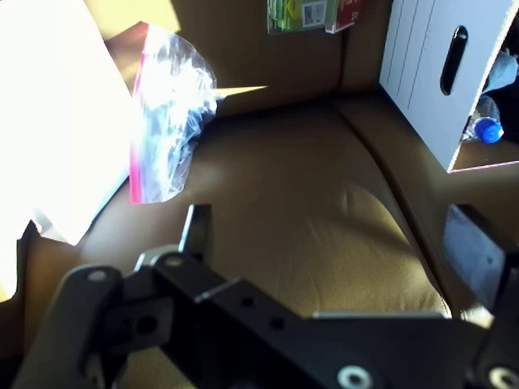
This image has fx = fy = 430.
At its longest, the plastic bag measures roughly 25 cm.
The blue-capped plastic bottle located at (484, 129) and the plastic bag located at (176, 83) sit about 46 cm from each other.
